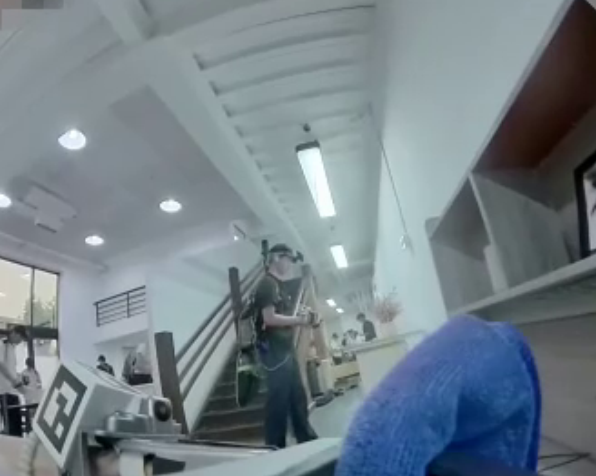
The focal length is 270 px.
The z-distance from the camera to the spot at pixel (382,149) is 2.11 m.
The z-distance from the camera to the spot at pixel (344,129) is 2.54 m.
The z-distance from the camera to the spot at pixel (220,148) is 2.34 m.
The z-distance from the camera to the spot at pixel (144,211) is 3.68 m.
The z-distance from the camera to the spot at pixel (467,364) is 0.08 m.
The z-distance from the camera to the spot at pixel (435,209) is 1.10 m.
The direct distance between the spot at pixel (467,364) and the spot at pixel (144,211) works out to 4.19 m.
The depth of the spot at pixel (415,220) is 1.48 m.
